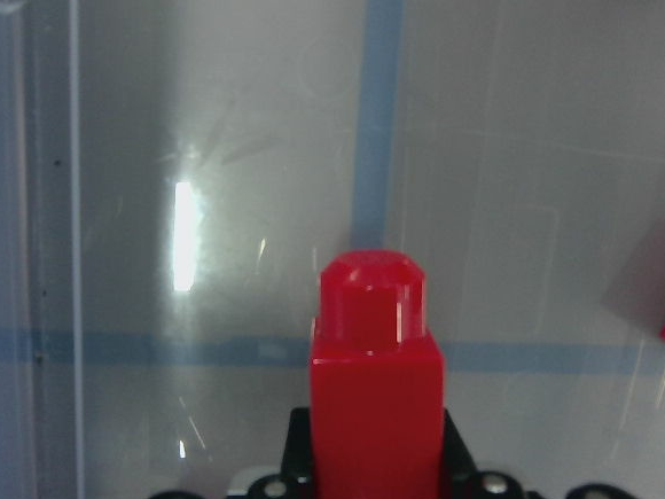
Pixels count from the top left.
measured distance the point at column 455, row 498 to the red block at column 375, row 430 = 2.4 cm
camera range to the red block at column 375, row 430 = 13.2 cm
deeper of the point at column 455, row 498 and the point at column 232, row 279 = The point at column 232, row 279
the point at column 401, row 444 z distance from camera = 13.3 cm
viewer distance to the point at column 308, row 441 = 13.8 cm
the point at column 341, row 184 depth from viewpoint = 16.6 cm
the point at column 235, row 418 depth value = 18.7 cm
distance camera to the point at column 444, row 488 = 12.9 cm
